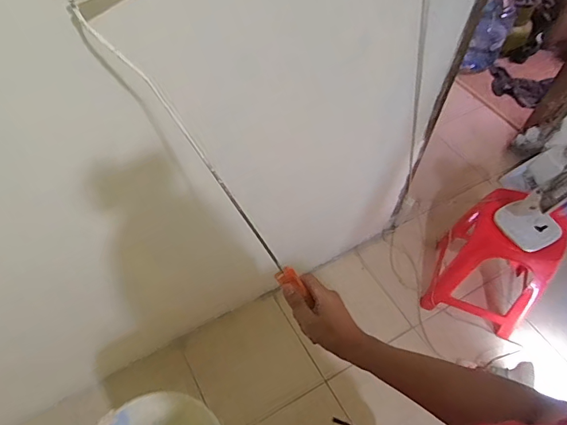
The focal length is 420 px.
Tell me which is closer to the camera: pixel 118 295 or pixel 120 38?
pixel 120 38

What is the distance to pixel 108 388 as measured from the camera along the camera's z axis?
1.522 meters

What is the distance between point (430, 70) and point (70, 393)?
159.5 cm

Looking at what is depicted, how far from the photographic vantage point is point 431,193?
92.06 inches

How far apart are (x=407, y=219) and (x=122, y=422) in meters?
1.513

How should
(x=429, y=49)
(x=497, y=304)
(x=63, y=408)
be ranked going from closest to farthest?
(x=429, y=49) → (x=63, y=408) → (x=497, y=304)

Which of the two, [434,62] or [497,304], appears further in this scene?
[497,304]

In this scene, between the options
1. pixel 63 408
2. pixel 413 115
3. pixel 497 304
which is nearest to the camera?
pixel 413 115

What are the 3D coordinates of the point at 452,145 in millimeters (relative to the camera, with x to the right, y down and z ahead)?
(901, -354, 2300)

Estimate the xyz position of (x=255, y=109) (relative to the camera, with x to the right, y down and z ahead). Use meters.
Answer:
(-0.089, -0.324, 1.339)

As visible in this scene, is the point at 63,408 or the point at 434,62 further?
the point at 63,408

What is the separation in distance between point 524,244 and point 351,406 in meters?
0.809

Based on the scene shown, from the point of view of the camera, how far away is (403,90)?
120.5 centimetres

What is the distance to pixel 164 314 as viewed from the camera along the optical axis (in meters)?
1.583

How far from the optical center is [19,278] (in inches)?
54.70

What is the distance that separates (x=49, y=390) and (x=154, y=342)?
0.392 m

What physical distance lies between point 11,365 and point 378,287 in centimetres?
142.0

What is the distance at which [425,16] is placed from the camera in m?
1.034

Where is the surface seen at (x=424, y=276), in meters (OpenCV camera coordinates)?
(0.617, 0.282, 1.854)

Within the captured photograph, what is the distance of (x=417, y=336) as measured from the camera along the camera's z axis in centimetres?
169.9

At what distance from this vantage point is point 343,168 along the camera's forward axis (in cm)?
145.0

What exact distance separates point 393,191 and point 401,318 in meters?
0.532

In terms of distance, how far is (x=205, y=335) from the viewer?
1.634 meters
